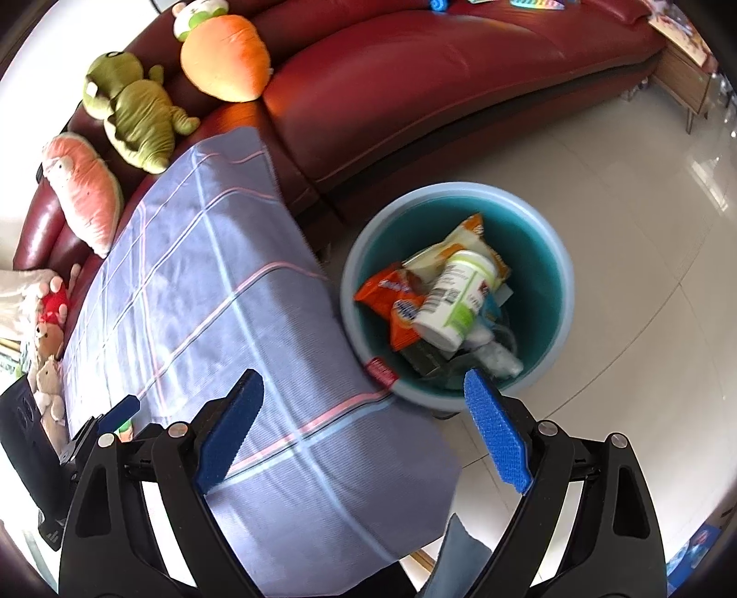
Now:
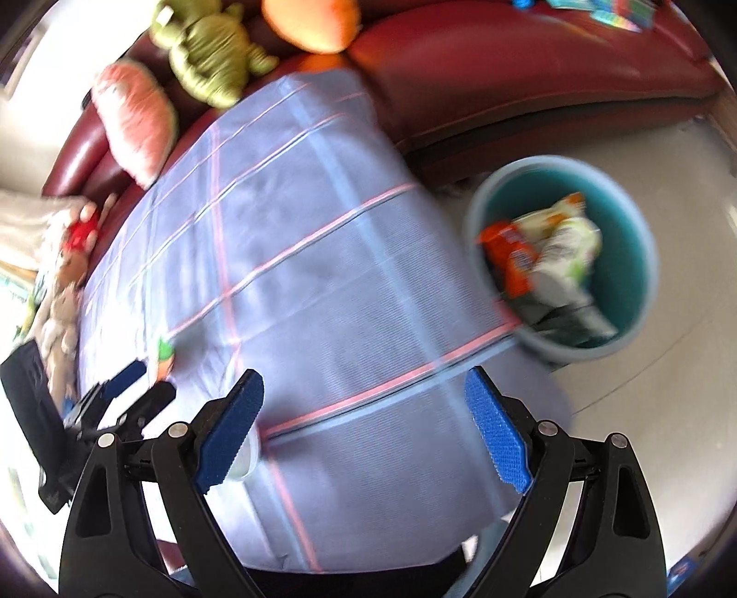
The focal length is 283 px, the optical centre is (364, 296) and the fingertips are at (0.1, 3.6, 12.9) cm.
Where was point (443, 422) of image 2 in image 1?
[311, 482]
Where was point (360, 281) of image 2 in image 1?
[238, 362]
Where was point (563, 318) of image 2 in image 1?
[466, 358]
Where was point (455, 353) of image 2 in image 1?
[310, 426]
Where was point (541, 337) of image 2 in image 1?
[428, 388]
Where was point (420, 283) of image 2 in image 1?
[278, 364]
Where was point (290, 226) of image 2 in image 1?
[190, 313]
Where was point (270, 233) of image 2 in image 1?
[178, 319]
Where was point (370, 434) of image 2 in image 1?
[260, 489]
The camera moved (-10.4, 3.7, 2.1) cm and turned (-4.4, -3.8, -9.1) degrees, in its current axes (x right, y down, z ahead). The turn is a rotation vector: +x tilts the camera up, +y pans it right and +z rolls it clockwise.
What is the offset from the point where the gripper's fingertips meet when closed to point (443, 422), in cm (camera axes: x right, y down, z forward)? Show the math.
Same point in image 1: (311, 482)
Lens distortion: too large to triangulate
Estimated depth ≈ 17.3 cm
Right of the camera ≈ 5.4 cm
Down from the camera ≈ 8.6 cm
Offset = (right, down, depth) − fingertips = (5.4, 8.6, 17.3) − (0.1, 3.6, 12.9) = (5.3, 5.0, 4.4) cm
If I closed now, would that point be between the fingertips? no
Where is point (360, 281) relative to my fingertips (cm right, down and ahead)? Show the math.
Same point in image 1: (238, 362)
Lens distortion: too large to triangulate
Estimated depth ≈ 22.6 cm
Right of the camera = (x − centre x) × depth / focal length = (360 − 364) × 22.6 / 283 = -0.3 cm
Down from the camera = (y − centre y) × depth / focal length = (281 − 296) × 22.6 / 283 = -1.2 cm
Offset = (right, down, depth) − fingertips = (-0.3, -1.2, 22.6) − (0.1, 3.6, 12.9) = (-0.4, -4.8, 9.7) cm
If I closed now, would that point be between the fingertips? no
